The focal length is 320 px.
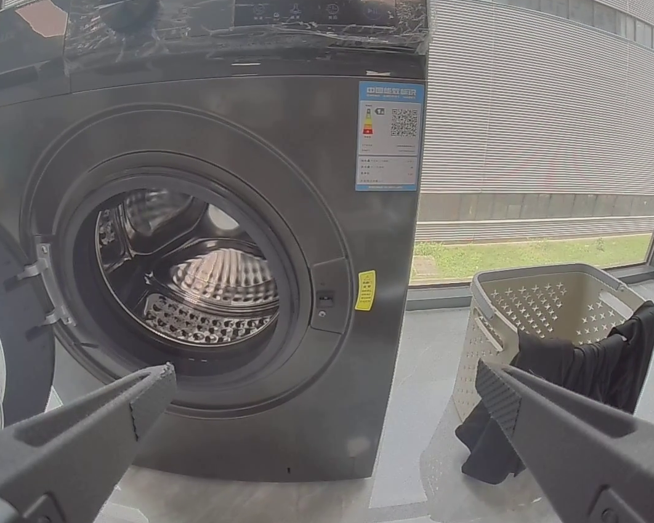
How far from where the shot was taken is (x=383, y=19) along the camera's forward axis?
0.241 meters

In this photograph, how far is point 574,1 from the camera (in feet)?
2.304

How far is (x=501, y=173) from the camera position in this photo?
1.005 meters

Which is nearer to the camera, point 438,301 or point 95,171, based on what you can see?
point 95,171

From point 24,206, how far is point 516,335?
0.757m

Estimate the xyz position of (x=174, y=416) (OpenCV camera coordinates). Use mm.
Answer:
(-246, 263, 483)

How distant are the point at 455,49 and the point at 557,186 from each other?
0.653 meters

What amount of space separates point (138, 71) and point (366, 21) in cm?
22.8

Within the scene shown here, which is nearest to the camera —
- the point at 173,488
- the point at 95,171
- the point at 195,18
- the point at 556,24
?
the point at 195,18

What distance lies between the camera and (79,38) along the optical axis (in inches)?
8.79

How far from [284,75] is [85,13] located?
0.228 metres

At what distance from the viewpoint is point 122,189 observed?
314 millimetres

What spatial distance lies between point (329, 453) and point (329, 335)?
28.5 centimetres

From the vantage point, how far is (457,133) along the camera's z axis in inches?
36.78

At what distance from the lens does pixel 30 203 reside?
314 millimetres

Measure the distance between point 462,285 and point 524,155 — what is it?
0.532 metres

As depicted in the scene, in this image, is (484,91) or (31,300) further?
(484,91)

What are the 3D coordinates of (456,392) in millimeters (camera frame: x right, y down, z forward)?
(323, 337, 770)

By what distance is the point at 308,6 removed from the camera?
0.234 metres

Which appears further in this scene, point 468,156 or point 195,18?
point 468,156

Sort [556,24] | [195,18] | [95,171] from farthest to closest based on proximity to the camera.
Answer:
[556,24] → [95,171] → [195,18]

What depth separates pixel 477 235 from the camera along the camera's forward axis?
111.6 cm

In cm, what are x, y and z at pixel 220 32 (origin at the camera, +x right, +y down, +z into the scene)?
(-9.8, -20.6, 23.7)
